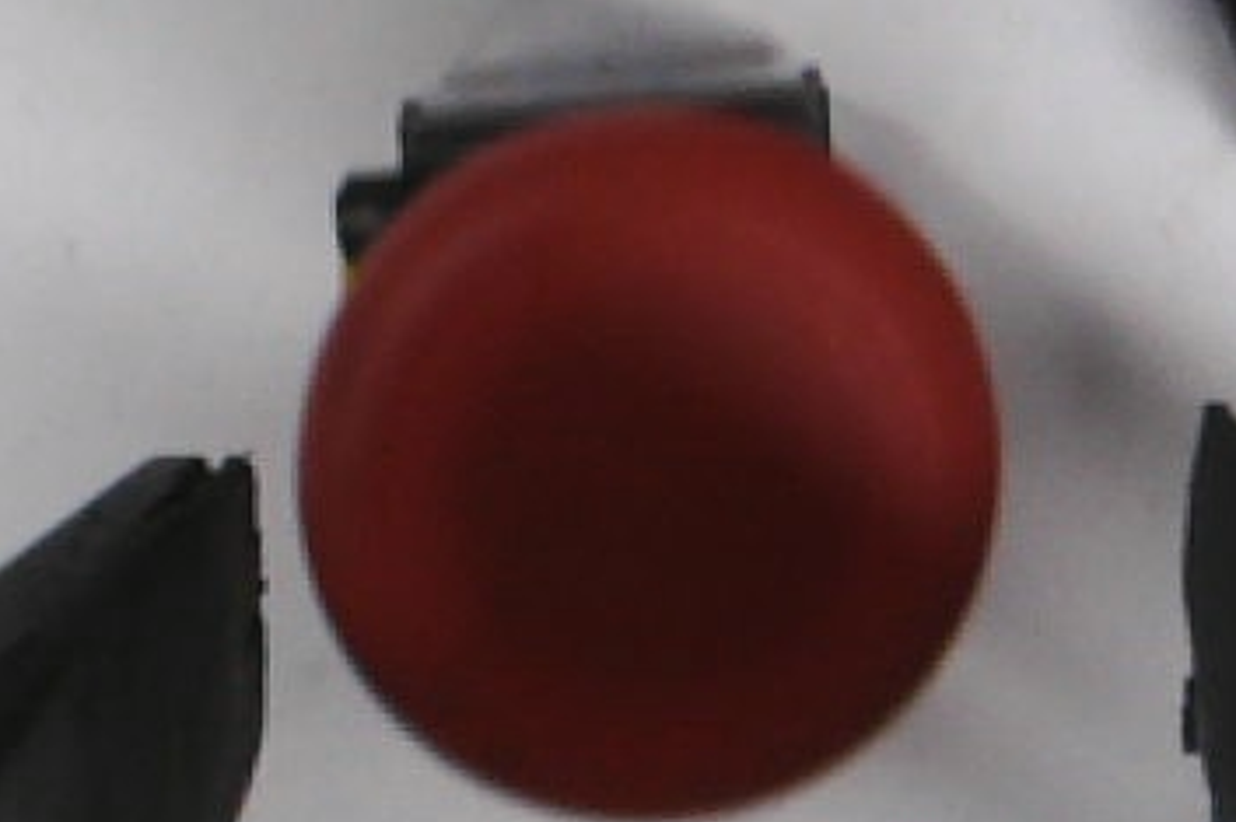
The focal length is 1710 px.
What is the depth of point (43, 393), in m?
0.17
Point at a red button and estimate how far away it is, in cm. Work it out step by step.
Location: (653, 452)
Edge pixels: (649, 113), (649, 813)
Apparent size = 813 - 113 = 700 px
True size ≈ 3.8 cm
Depth = focal length × true size / apparent size = 1710 × 3.8 / 700 = 9.3 cm
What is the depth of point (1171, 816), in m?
0.18
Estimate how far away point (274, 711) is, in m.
0.17
